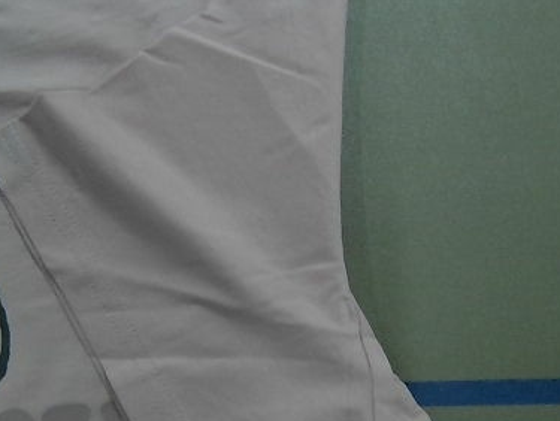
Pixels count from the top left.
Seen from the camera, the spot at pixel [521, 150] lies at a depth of 0.293 m.
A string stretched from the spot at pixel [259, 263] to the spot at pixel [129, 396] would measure 0.074 m.
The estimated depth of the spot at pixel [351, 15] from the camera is 0.301 m.
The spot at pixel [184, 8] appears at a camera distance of 0.299 m.
